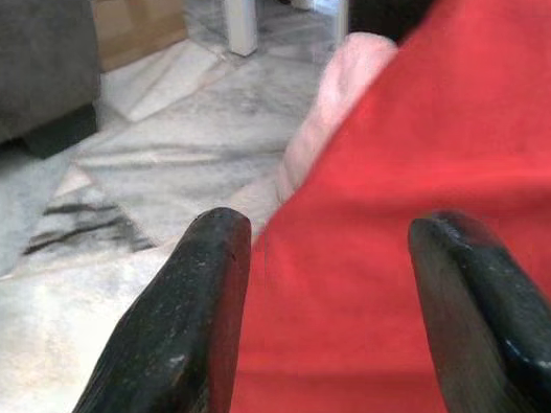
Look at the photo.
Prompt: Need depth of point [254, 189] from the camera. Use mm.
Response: Approximately 737 millimeters

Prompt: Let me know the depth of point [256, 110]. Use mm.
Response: Approximately 857 millimeters

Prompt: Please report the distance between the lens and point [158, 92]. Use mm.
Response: Approximately 894 millimeters

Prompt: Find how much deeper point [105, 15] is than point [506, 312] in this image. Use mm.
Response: Approximately 804 millimeters

